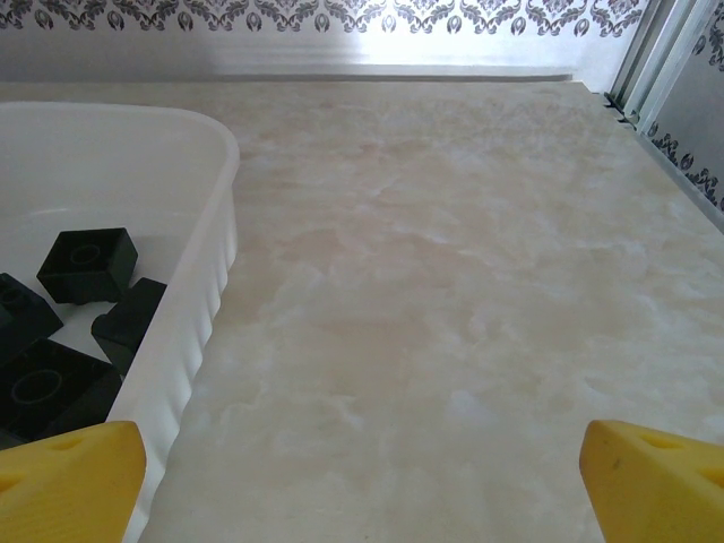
How much more remote from the camera is pixel (54, 78) than pixel (497, 165)?
=> Approx. 9 cm.
Okay, how far behind pixel (355, 255) does pixel (658, 79) sit?
=> Approx. 16 cm.
Farther one, pixel (164, 516) or pixel (218, 153)?
=> Pixel (218, 153).
Camera-to-pixel (41, 200) range?
=> Approx. 24 cm.
